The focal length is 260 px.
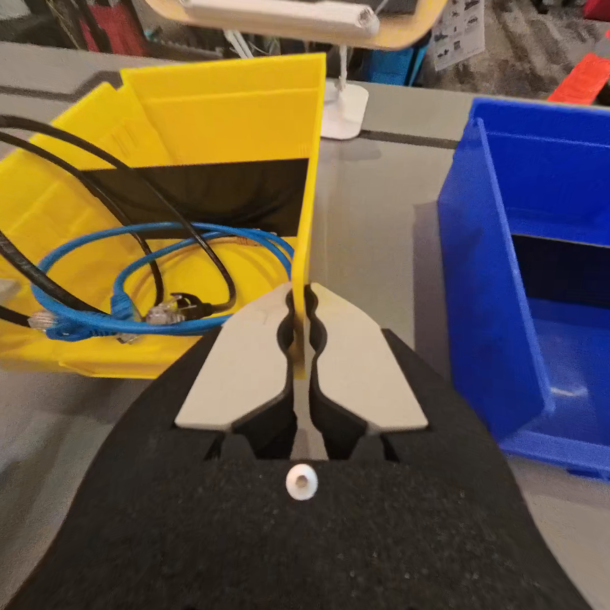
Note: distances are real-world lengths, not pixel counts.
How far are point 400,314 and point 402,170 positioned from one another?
8.81 inches

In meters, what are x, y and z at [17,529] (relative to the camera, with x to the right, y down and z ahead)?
(-0.191, 0.149, 0.170)

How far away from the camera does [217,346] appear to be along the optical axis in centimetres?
8.6

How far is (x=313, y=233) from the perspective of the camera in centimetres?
29.7

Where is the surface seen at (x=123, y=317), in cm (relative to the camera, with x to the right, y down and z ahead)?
(-10.1, 0.7, 14.3)

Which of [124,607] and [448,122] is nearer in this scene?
[124,607]

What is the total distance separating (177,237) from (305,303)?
0.663 feet

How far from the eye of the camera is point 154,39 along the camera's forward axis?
2160 millimetres

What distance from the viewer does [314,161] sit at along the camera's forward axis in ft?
0.488

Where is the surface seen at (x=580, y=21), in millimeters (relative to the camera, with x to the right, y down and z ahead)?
(2679, -2759, 2487)

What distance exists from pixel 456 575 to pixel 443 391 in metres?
0.040

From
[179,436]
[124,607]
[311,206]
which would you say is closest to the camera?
[124,607]

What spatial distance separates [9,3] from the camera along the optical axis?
0.759 meters

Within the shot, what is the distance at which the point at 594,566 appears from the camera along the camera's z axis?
163mm

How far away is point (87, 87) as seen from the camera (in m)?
0.443

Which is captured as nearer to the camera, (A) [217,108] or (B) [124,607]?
(B) [124,607]

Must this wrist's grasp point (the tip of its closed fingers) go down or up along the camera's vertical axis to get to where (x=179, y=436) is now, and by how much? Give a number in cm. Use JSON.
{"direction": "down", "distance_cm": 4.1}

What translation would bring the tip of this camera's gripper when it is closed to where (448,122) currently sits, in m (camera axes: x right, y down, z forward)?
(0.229, -0.282, 0.265)

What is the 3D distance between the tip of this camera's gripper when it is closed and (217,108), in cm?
25.9

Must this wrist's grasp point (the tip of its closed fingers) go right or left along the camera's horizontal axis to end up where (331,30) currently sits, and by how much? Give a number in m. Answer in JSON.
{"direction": "right", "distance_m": 0.029}

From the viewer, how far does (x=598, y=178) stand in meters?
0.271

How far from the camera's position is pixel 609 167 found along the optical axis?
26.2 centimetres

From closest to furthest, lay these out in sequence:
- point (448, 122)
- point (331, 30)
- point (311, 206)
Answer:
point (311, 206) < point (331, 30) < point (448, 122)

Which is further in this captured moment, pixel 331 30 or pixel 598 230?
pixel 598 230

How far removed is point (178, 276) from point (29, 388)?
0.148m

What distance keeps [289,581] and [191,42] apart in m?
3.156

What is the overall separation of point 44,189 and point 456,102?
1.901 ft
